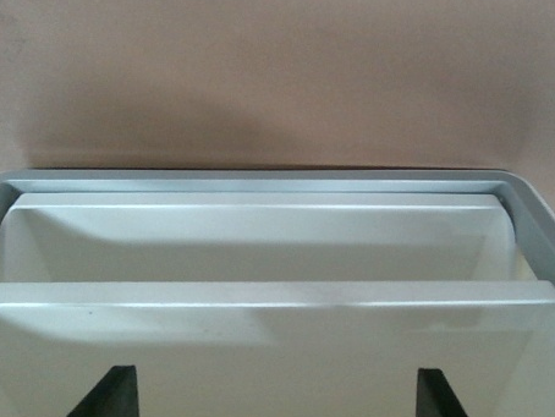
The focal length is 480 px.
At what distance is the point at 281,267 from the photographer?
0.873ft

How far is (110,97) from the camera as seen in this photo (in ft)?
0.777

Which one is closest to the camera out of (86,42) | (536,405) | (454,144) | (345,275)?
(536,405)

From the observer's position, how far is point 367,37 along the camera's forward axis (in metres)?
0.214

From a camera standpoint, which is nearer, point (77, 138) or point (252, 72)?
point (252, 72)

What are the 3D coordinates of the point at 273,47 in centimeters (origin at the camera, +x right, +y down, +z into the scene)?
(-0.2, -7.4, 21.9)

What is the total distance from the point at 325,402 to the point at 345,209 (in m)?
0.097

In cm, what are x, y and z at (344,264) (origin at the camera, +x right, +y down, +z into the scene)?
(3.8, 3.2, 26.6)

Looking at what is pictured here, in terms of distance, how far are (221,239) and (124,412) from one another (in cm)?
12.4

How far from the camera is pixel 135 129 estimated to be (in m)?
0.247

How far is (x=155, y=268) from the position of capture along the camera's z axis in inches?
10.46

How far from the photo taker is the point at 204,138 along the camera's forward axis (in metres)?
0.249

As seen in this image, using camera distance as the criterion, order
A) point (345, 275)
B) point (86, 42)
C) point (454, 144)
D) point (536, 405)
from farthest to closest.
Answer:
point (345, 275), point (454, 144), point (86, 42), point (536, 405)

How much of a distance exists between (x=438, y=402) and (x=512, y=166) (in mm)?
173

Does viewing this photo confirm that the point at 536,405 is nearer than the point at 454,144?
Yes

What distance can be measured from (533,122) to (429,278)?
100 millimetres

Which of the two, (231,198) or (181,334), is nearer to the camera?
(181,334)

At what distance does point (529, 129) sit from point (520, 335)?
0.353ft

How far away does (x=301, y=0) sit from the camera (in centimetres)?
20.6

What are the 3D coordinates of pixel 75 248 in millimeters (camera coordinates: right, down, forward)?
(-107, 21, 258)

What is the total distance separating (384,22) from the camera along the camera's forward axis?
0.210 m

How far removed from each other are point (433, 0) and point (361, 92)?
0.051 m

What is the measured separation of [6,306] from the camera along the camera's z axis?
192mm
